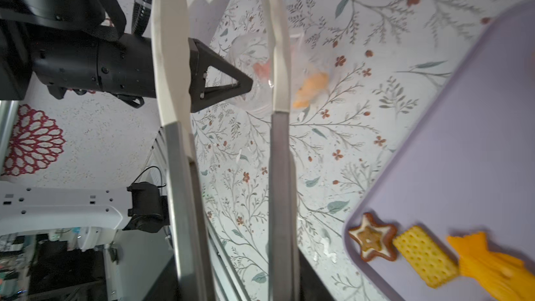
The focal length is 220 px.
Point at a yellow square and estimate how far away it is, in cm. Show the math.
Location: (424, 256)
Edge pixels: (413, 268), (438, 246)
Size in the image = √((438 - 413)² + (268 - 246)²) = 33 px
True size ≈ 3.2 cm
Distance from the camera = focal length × true size / size in the image = 220 × 3.2 / 33 = 21.3 cm
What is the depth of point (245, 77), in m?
0.250
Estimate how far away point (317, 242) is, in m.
0.309
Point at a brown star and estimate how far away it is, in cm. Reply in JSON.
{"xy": [373, 241], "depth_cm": 24.6}
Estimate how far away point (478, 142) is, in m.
0.216
